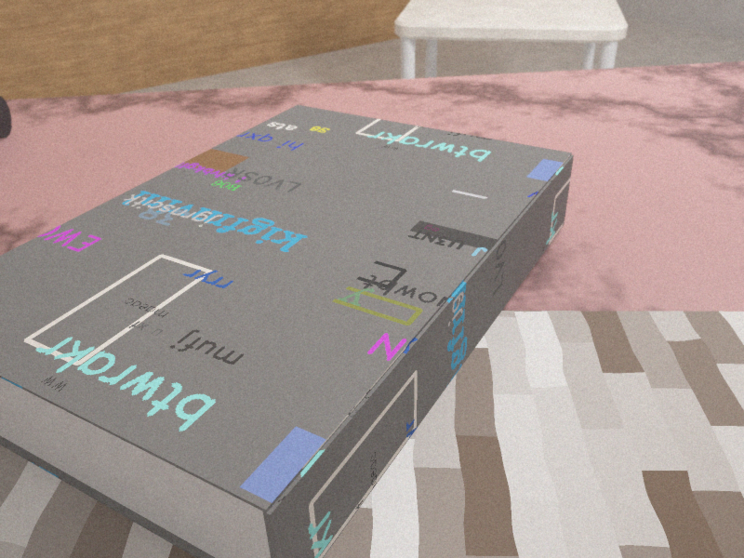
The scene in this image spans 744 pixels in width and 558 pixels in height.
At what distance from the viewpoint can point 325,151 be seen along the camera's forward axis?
31.1 centimetres

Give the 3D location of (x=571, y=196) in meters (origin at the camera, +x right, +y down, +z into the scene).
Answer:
(0.102, -0.042, 0.350)

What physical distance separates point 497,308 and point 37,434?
15.9cm

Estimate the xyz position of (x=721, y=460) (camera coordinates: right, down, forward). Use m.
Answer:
(0.101, 0.053, 0.199)

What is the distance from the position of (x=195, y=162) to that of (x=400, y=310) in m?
0.145

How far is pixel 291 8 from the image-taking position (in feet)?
8.953

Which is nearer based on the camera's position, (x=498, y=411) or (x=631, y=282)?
(x=498, y=411)

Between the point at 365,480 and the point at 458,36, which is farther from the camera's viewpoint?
the point at 458,36

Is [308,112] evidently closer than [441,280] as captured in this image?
No

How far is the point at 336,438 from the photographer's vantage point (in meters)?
0.164

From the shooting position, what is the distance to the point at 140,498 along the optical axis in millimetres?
182

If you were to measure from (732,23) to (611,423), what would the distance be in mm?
3263

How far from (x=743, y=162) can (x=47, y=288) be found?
1.164 feet

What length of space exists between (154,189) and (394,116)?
0.708ft

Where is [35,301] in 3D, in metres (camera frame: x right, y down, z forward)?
(-0.105, 0.007, 0.214)

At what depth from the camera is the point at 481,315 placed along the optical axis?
24.2 cm

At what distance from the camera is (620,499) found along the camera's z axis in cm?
18.8

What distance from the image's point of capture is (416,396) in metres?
0.205

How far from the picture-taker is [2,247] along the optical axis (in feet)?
1.055

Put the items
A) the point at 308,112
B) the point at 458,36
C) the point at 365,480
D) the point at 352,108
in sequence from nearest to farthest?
1. the point at 365,480
2. the point at 308,112
3. the point at 352,108
4. the point at 458,36

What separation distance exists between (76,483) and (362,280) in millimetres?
103

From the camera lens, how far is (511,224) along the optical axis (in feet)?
0.820

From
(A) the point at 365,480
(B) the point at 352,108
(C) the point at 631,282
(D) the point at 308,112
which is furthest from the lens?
(B) the point at 352,108
